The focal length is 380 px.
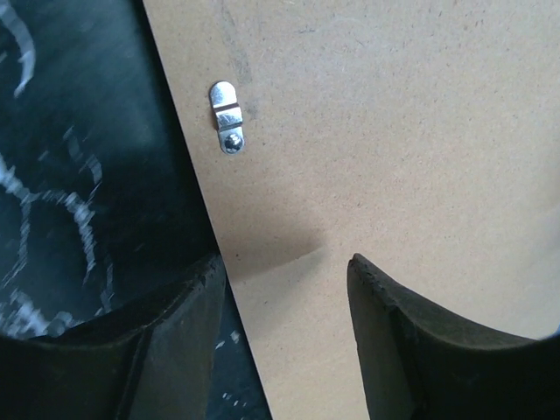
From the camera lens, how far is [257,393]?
20.3 cm

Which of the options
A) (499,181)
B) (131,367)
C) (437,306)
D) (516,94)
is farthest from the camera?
(499,181)

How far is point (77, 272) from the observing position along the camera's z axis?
123 millimetres

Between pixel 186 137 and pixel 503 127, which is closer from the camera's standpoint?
pixel 186 137

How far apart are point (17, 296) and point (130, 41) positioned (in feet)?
0.274

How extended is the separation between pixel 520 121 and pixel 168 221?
17.6 centimetres

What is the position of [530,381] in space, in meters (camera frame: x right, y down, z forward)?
(0.027, 0.018, 0.039)

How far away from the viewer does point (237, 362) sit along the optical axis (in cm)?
18.3

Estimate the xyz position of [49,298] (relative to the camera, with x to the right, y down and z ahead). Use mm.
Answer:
(-74, 28, 122)

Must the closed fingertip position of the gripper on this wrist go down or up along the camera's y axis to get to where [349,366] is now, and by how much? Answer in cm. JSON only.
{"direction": "down", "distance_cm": 7.5}

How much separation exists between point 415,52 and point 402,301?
9.7 cm

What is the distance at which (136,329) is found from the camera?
7.4 cm

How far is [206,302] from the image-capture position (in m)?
0.115

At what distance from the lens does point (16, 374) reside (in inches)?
1.62

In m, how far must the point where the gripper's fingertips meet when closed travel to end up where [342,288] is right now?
0.051

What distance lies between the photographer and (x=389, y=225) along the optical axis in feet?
0.587

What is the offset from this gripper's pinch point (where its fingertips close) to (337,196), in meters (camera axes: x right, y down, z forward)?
(0.021, -0.025, 0.005)

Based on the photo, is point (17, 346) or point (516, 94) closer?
point (17, 346)

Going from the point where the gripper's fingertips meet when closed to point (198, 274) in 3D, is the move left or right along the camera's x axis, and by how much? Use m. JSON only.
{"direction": "left", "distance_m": 0.027}

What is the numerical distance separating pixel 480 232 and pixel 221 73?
0.603 feet

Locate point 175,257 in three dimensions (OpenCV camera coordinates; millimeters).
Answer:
(-38, 17, 139)

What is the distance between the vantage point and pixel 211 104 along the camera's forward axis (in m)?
0.116

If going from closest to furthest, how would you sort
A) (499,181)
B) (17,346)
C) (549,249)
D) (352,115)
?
(17,346) → (352,115) → (499,181) → (549,249)

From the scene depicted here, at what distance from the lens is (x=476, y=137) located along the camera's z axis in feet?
0.583

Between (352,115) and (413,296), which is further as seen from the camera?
(352,115)

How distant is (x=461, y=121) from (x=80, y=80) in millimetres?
150
